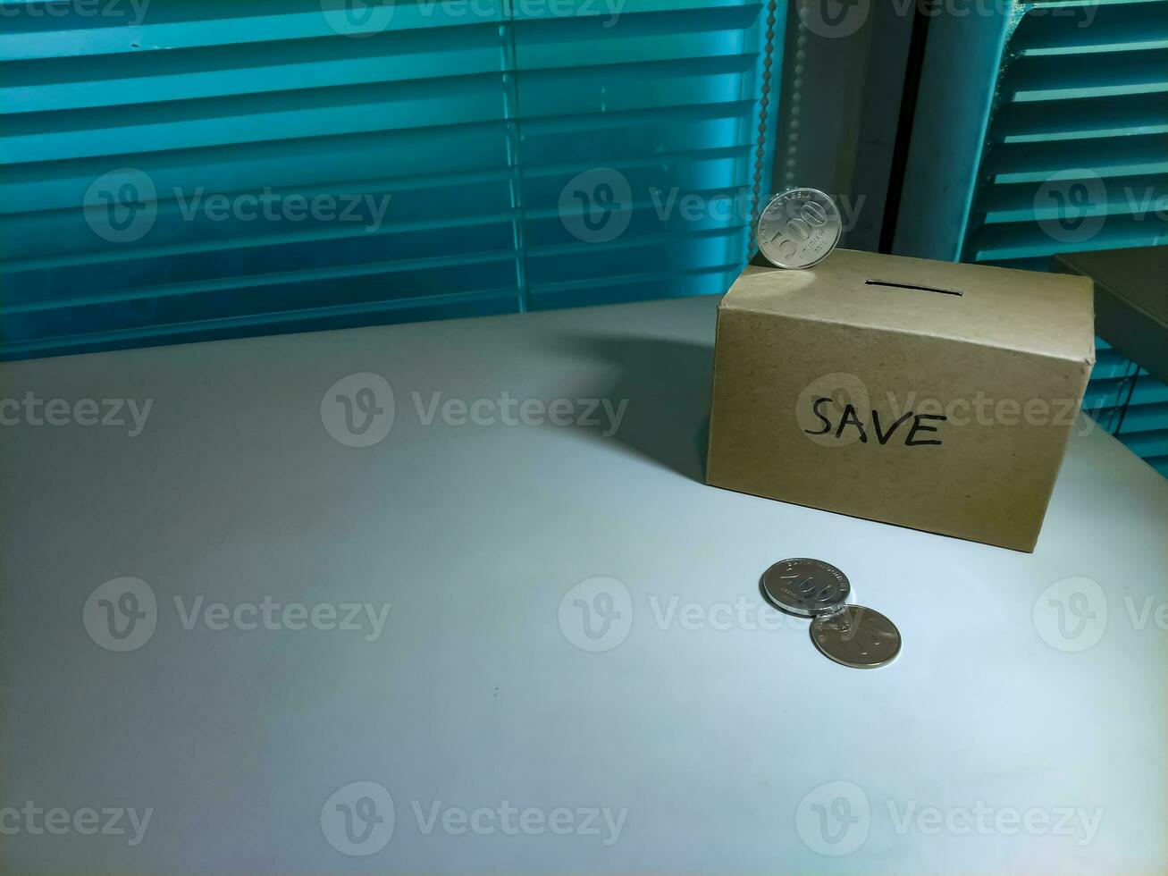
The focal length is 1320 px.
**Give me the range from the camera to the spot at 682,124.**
57.4 centimetres

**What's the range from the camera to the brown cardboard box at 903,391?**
40.9 centimetres

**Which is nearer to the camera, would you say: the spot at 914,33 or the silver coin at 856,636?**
the silver coin at 856,636

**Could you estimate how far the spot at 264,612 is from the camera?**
40.8 centimetres

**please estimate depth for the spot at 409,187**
56.9 centimetres

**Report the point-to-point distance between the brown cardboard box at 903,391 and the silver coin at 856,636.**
7.8 centimetres

